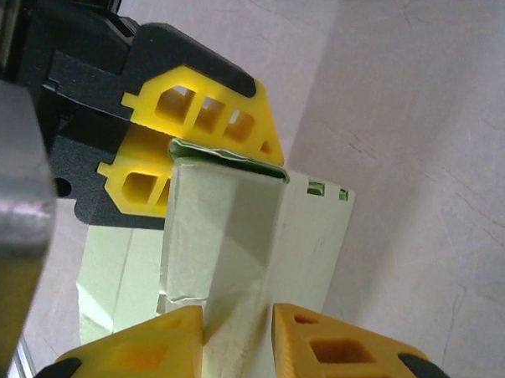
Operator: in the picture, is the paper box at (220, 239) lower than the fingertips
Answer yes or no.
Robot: No.
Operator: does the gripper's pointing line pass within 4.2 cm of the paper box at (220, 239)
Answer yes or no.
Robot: Yes.
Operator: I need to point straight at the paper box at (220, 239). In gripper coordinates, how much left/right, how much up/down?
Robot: Left by 0.5 cm and up by 2.2 cm.
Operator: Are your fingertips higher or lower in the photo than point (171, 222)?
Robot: Lower.
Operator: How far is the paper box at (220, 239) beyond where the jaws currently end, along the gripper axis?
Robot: Roughly 1.0 cm.
